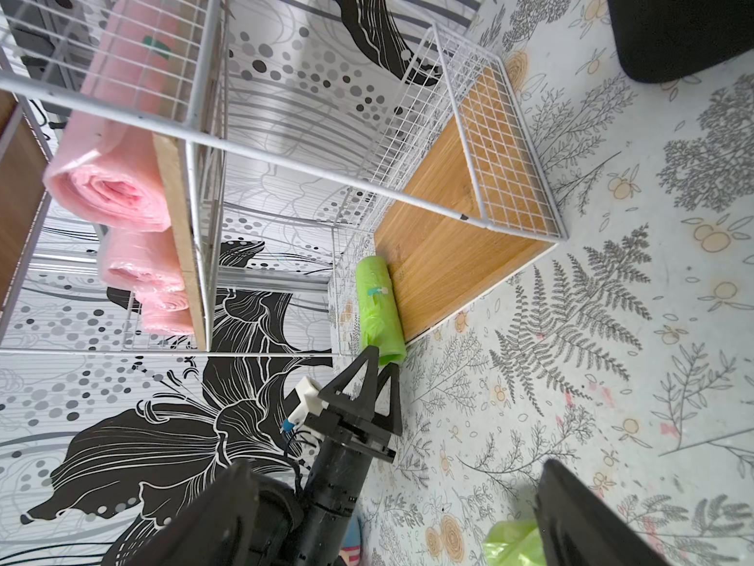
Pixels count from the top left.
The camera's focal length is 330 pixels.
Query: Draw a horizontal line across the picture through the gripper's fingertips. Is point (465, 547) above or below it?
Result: below
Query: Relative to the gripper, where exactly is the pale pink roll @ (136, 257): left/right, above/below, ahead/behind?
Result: 16.9cm left, 1.2cm up, 13.3cm forward
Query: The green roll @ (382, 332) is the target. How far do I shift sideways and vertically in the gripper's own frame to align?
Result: 2.0cm left, 13.9cm down
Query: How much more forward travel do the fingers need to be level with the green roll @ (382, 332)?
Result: 28.3cm
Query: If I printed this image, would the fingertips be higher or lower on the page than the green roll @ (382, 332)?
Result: lower
